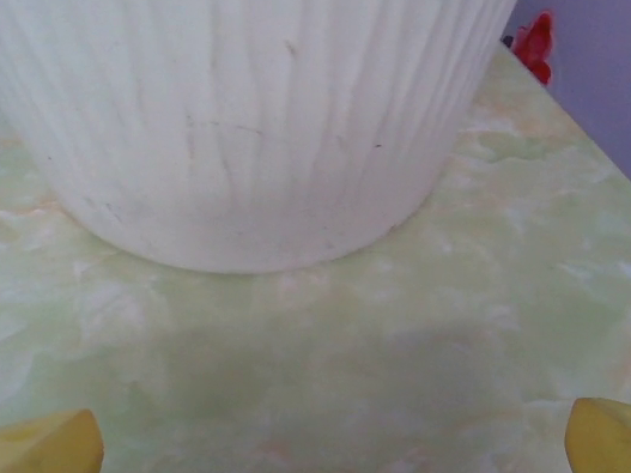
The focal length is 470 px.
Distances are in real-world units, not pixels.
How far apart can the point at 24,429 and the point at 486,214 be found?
0.698ft

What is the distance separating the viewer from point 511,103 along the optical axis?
30.6cm

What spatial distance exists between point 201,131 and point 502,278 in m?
0.147

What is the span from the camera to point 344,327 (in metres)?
0.188

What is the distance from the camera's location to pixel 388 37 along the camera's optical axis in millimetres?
129

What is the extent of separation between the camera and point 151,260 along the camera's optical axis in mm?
204

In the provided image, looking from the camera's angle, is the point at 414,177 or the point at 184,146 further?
the point at 414,177

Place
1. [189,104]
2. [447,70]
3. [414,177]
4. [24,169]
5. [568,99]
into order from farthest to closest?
1. [568,99]
2. [24,169]
3. [414,177]
4. [447,70]
5. [189,104]

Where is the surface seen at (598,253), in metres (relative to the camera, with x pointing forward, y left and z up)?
(0.225, -0.139, -0.008)

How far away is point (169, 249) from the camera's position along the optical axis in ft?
0.631

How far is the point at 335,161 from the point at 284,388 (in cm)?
8.4

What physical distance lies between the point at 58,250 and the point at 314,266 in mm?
112

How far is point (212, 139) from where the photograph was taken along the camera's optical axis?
142 millimetres

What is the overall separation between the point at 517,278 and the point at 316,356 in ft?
0.331

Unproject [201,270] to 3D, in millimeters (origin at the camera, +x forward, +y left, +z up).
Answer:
(200, 49, -14)

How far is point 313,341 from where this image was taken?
0.183 m

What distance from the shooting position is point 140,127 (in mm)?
140

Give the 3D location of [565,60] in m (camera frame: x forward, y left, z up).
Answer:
(0.390, -0.211, 0.149)

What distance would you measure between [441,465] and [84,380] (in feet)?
0.425

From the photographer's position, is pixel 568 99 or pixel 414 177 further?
pixel 568 99

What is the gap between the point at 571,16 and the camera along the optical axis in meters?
0.378

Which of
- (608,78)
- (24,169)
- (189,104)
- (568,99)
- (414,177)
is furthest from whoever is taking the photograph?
(568,99)
